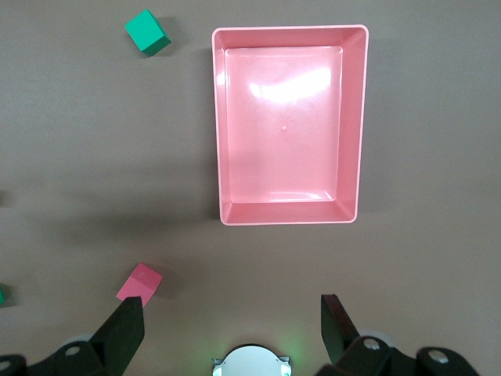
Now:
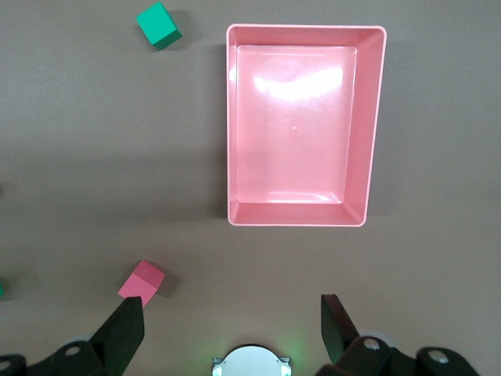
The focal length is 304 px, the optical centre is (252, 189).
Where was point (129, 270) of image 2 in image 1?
[127, 273]
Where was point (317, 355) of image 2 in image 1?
[317, 354]
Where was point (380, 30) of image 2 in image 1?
[362, 29]
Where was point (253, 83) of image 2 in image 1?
[242, 86]
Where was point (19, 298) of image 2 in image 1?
[20, 304]
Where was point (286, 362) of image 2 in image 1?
[285, 361]
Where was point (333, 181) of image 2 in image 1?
[324, 179]
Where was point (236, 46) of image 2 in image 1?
[223, 50]
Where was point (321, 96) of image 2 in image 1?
[309, 96]
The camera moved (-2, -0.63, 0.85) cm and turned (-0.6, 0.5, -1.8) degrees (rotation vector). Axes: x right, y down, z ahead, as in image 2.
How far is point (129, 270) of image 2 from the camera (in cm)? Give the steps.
In image 1: (127, 273)
Lens distortion: small
With the camera's turn undone = (127, 273) rotated by (0.6, -0.5, 1.8) degrees = (122, 266)
Shift in x = 122 - 129 = -7 px, too small to triangulate
Estimated depth: about 66.4 cm
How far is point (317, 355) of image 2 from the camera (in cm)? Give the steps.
In image 1: (317, 354)
Lens distortion: small
With the camera's turn undone = (317, 354) rotated by (0.6, -0.5, 1.8) degrees = (309, 352)
Shift in x = 309 - 317 = -8 px, too small to triangulate
Estimated depth: about 72.6 cm
